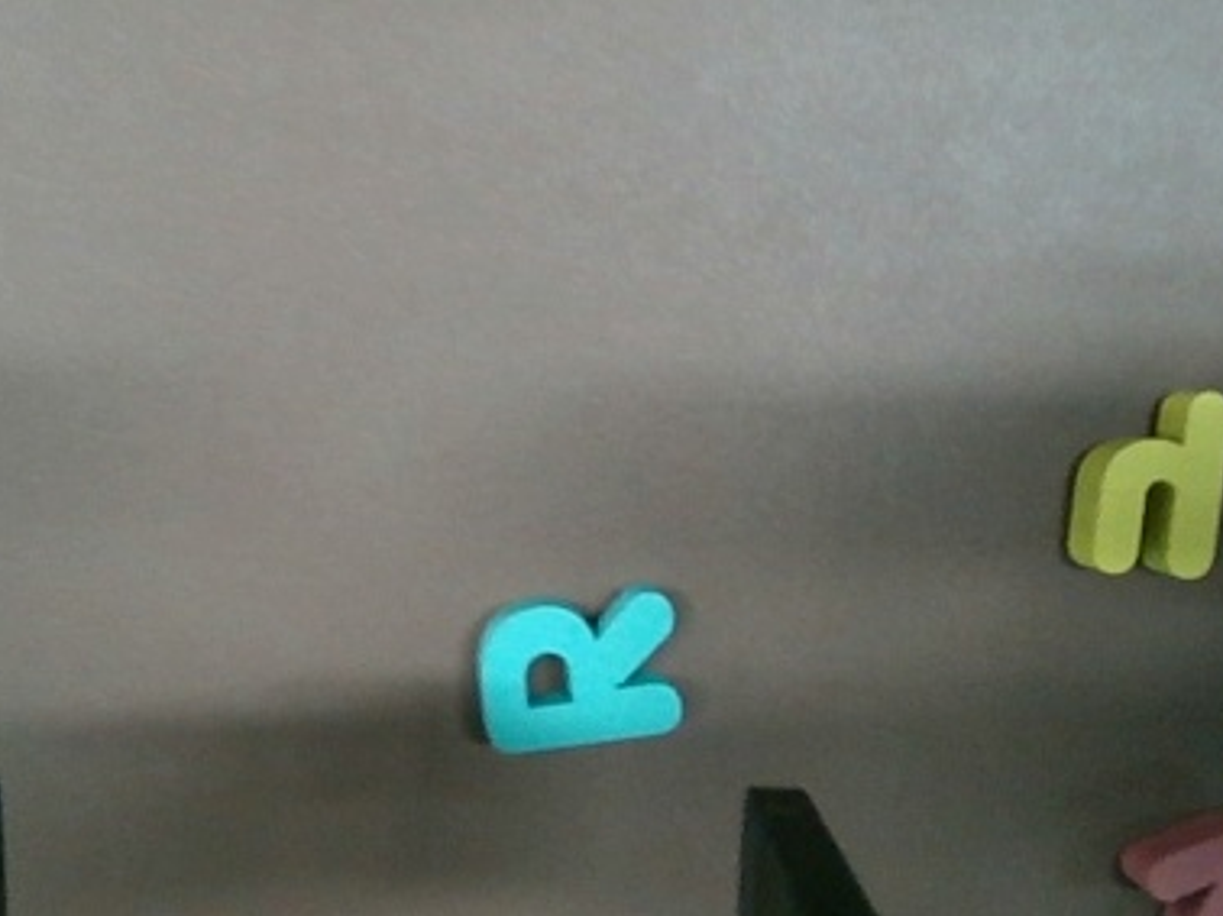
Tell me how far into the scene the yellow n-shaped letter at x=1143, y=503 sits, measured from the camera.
The yellow n-shaped letter at x=1143, y=503 appears at a camera distance of 21.9 centimetres.
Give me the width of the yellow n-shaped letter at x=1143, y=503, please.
The true width of the yellow n-shaped letter at x=1143, y=503 is 2.4 centimetres.
